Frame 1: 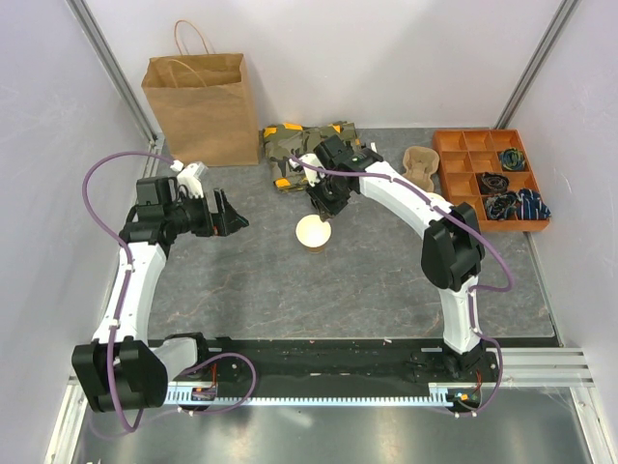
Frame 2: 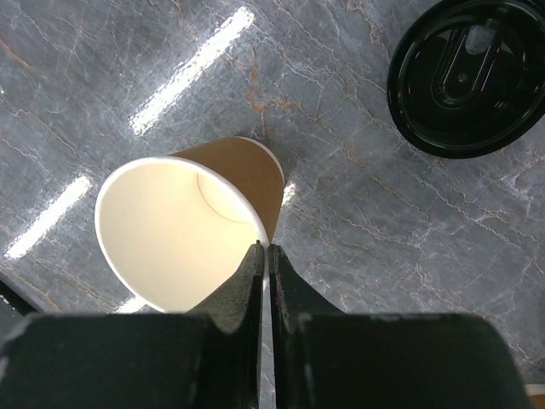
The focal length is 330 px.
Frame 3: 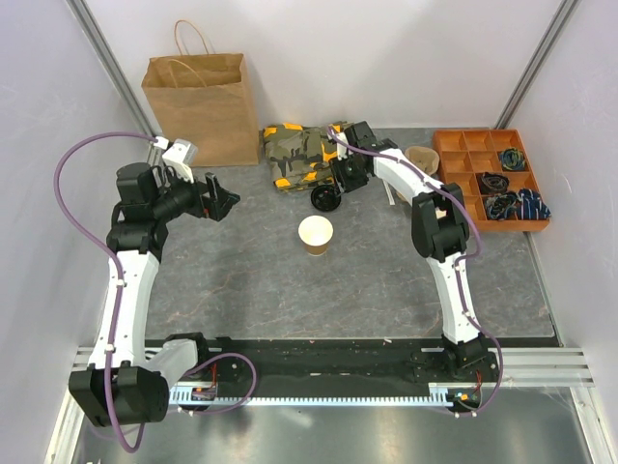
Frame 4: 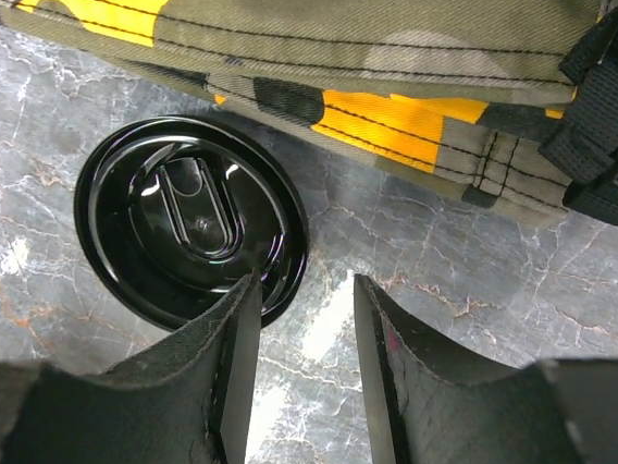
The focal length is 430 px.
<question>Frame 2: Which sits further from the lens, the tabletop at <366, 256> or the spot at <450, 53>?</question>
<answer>the tabletop at <366, 256></answer>
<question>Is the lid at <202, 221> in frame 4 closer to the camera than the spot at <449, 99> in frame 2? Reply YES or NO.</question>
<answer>YES</answer>
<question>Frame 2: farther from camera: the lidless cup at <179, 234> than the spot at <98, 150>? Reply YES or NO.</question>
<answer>NO</answer>
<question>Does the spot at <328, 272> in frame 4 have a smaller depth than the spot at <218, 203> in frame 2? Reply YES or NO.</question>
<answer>YES</answer>
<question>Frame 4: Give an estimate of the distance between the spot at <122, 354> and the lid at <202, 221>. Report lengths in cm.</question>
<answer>9.2 centimeters</answer>
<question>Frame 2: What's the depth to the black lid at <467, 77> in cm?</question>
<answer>19.6 centimeters</answer>
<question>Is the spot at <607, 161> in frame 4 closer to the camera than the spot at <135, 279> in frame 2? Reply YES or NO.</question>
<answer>YES</answer>
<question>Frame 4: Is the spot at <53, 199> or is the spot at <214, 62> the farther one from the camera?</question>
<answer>the spot at <53, 199></answer>
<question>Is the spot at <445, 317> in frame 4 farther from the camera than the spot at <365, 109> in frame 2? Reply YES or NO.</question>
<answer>NO</answer>
